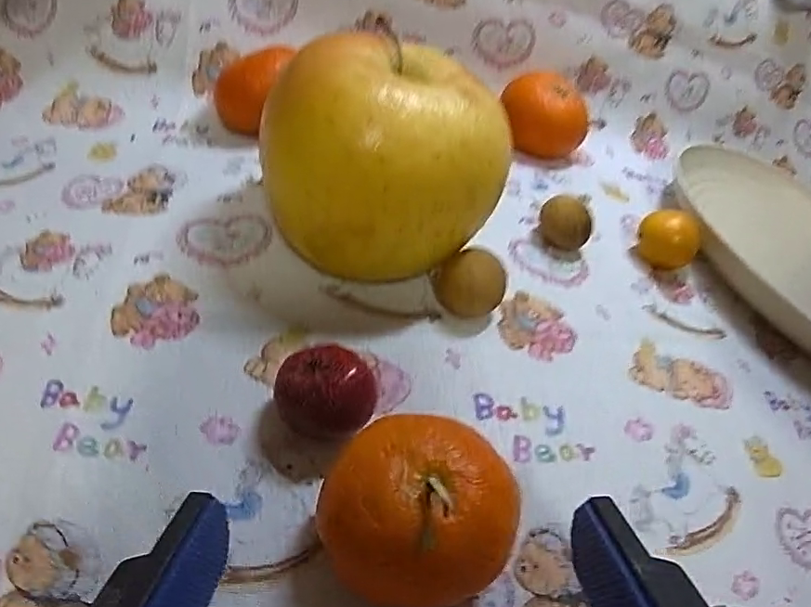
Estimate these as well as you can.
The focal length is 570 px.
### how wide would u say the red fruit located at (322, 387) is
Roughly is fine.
around 27mm

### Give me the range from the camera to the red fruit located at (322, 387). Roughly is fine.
around 143mm

